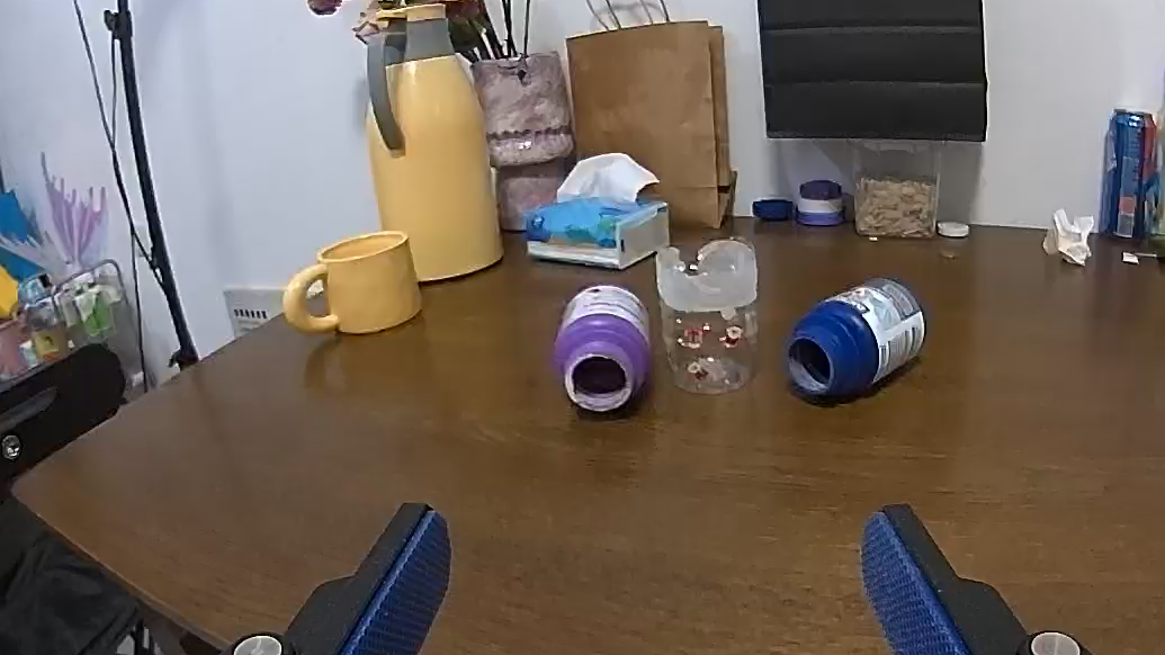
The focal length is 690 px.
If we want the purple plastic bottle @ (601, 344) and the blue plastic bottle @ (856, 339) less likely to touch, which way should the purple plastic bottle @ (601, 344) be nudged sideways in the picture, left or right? Left
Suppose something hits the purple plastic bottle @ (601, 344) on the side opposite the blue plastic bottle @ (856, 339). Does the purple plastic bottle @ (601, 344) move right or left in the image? Right
